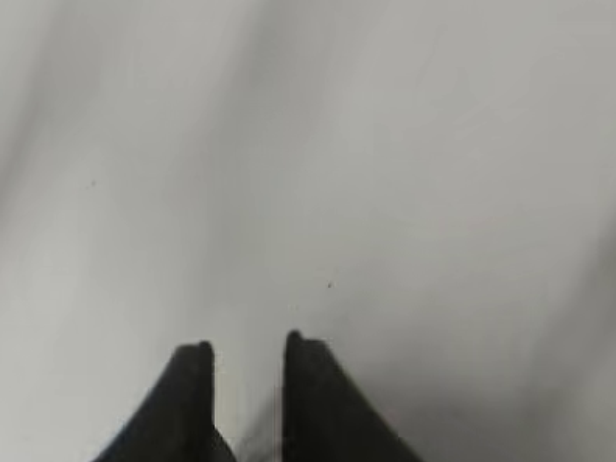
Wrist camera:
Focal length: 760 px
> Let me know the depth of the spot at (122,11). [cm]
That's 37.7 cm.
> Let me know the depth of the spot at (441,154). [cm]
That's 23.6 cm.
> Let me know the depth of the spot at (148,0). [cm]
That's 36.2 cm.
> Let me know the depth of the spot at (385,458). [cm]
That's 8.5 cm.
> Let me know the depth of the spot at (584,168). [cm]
That's 20.7 cm.
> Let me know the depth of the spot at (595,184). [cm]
That's 20.4 cm.
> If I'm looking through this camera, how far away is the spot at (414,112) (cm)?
Close to 24.5 cm.
